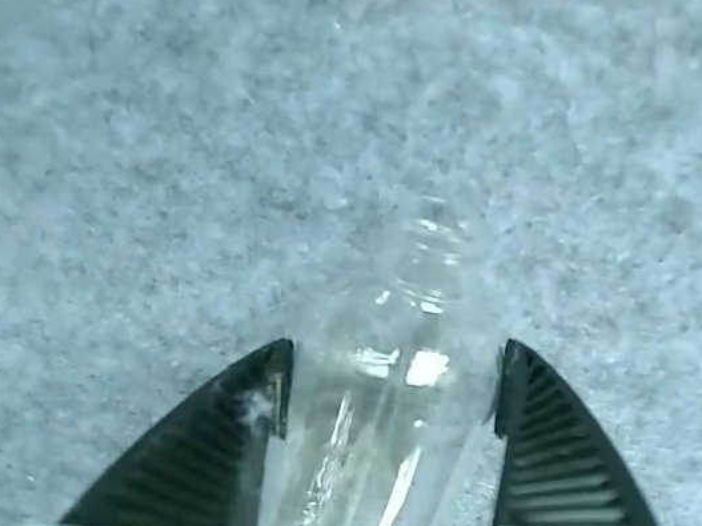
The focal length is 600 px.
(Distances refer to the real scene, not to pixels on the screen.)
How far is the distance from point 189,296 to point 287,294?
0.023m

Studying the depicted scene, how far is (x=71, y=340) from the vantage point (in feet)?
0.487

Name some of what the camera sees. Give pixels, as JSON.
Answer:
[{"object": "clear uncapped plastic bottle", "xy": [372, 473]}]

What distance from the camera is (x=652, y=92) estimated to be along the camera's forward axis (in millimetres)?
113

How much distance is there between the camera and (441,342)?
0.135 m

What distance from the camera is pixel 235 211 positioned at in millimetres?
130

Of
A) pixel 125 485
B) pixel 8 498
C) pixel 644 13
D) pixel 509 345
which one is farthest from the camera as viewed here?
pixel 8 498

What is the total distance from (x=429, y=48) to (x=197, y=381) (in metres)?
0.097

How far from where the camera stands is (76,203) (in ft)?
0.431

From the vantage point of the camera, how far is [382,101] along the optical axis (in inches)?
4.60

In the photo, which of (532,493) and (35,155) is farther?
(35,155)

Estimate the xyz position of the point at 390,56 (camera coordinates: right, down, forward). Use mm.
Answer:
(8, -39, 113)

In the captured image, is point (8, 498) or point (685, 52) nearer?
point (685, 52)

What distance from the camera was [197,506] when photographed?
8.6 cm

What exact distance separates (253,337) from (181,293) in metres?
0.020

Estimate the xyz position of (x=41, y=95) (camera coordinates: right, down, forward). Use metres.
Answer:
(-0.062, -0.034, 0.121)

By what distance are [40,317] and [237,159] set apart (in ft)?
0.213

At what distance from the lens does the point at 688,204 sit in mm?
123
